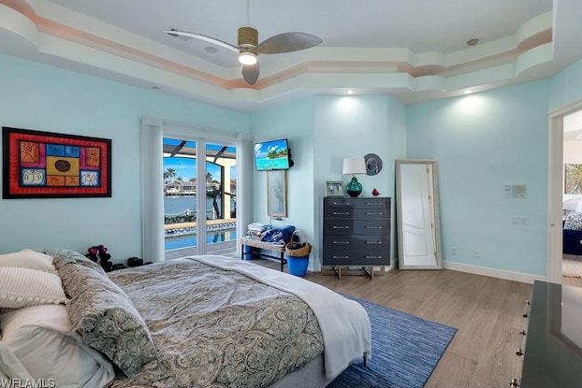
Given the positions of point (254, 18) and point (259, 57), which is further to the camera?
point (259, 57)

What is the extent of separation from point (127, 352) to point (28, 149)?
11.1 feet

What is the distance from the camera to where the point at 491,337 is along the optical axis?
103 inches

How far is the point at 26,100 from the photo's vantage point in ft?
10.6

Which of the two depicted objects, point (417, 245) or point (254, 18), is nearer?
point (254, 18)

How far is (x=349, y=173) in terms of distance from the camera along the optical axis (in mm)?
4270

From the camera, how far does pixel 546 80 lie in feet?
12.7

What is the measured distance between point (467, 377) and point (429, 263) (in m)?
2.82

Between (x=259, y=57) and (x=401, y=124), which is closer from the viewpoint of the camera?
(x=259, y=57)

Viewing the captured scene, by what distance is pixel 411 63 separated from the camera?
4135 millimetres

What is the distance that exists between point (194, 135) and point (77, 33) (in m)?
1.98

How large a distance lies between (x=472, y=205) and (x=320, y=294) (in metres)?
3.75

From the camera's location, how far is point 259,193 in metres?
5.46

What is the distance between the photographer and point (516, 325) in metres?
2.78

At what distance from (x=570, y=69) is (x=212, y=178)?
5400 mm

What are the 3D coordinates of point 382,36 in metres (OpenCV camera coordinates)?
(1.22, -2.10, 3.70)

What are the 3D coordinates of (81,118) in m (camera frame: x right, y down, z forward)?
(-2.76, -1.00, 3.62)

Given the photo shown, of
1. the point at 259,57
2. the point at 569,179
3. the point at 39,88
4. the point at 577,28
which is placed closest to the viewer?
the point at 577,28

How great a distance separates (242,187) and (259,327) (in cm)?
402

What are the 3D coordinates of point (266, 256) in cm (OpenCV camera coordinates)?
(-48, 121, 531)

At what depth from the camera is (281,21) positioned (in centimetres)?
332

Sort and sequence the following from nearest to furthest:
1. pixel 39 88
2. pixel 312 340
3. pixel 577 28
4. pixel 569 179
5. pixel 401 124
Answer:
pixel 312 340, pixel 577 28, pixel 39 88, pixel 401 124, pixel 569 179

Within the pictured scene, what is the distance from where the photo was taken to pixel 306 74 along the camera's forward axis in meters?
4.13
